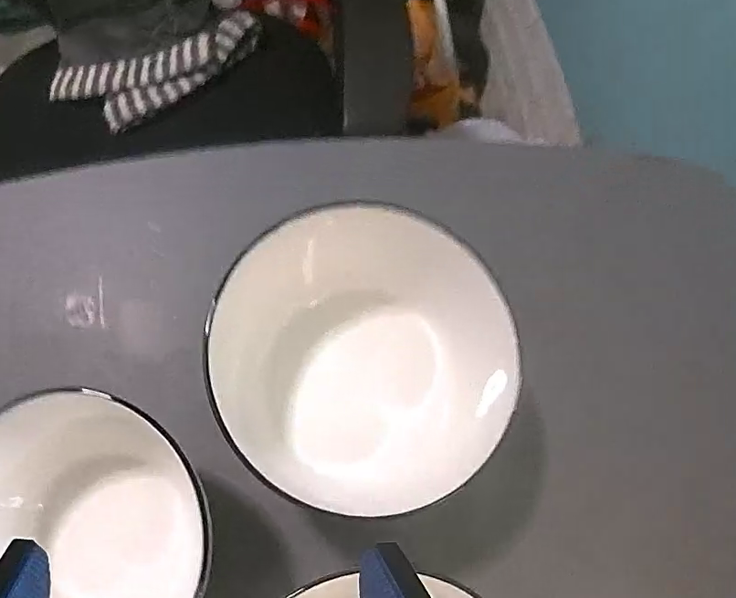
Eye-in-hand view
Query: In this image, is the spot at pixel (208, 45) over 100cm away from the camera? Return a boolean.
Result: false
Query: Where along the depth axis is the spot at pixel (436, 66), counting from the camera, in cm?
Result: 79.1
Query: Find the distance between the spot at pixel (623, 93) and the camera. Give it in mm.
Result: 540
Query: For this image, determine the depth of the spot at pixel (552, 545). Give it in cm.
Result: 23.3
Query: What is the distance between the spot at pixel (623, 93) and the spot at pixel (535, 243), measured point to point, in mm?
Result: 379
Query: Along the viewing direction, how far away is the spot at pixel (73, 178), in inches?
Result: 11.0
